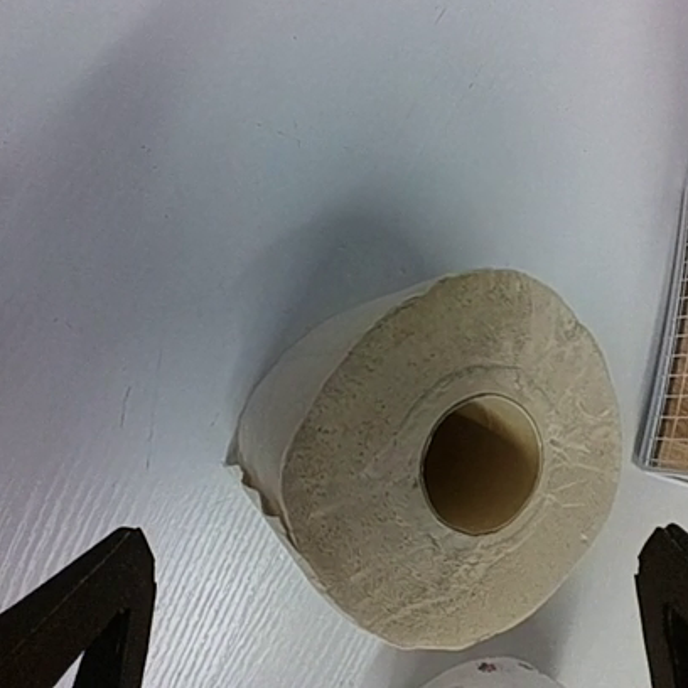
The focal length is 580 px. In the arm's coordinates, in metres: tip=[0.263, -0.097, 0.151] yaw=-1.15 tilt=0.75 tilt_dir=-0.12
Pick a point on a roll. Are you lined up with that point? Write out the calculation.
Roll: at (412, 506)
Spot straight below the gripper: (316, 512)
Error right in the picture: about 0.026 m
Error up in the picture: about -0.001 m
Picture right, in the arm's axes = (cos(yaw), sin(yaw)) = (cos(-1.15), sin(-1.15)) = (0.408, -0.913)
Picture up, in the arm's axes = (-sin(yaw), cos(yaw)) = (0.913, 0.408)
Move = error right * picture right + error up * picture up = 0.026 * (0.408, -0.913) + (-0.001) * (0.913, 0.408) = (0.010, -0.024) m
New position = tip + move = (0.263, -0.097) + (0.010, -0.024) = (0.273, -0.121) m
Distance to move = sqrt(0.010^2 + (-0.024)^2) = 0.026 m
Lined up (within 0.02 m)? 0.026 >= 0.02, so no
